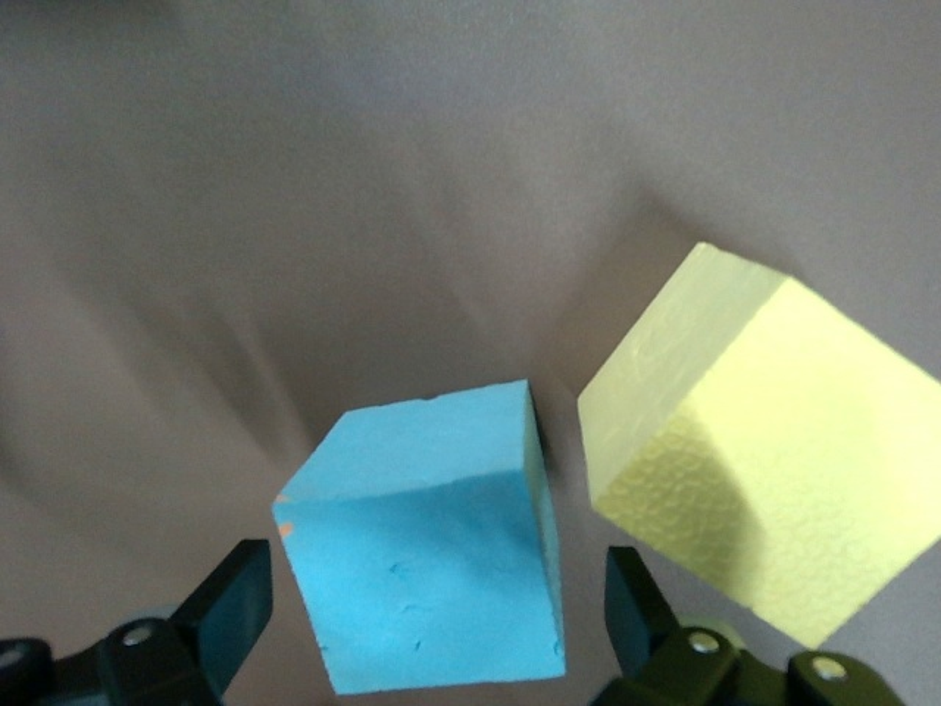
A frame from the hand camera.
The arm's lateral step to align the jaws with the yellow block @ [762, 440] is 6.7 cm to the right.
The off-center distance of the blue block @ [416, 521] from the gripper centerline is 0.3 cm to the left.
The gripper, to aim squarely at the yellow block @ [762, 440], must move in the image up.
